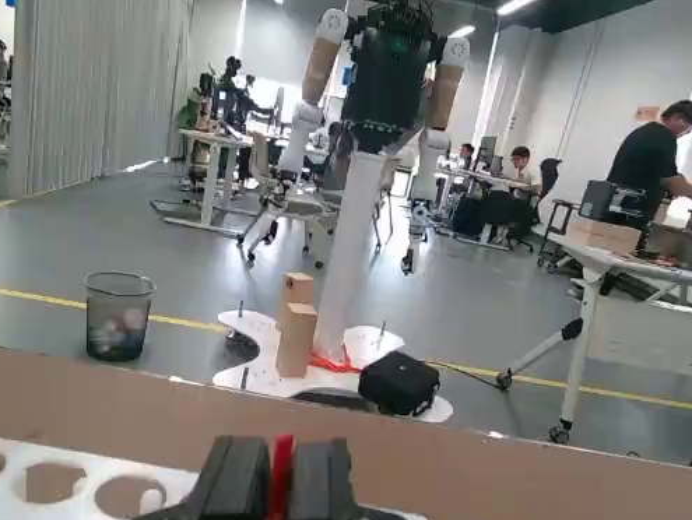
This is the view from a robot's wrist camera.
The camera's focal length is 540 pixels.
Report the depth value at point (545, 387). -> 2.61 m
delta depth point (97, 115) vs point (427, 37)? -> 3.46 m
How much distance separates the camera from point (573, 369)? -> 2.11 m
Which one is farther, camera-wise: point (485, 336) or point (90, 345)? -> point (485, 336)
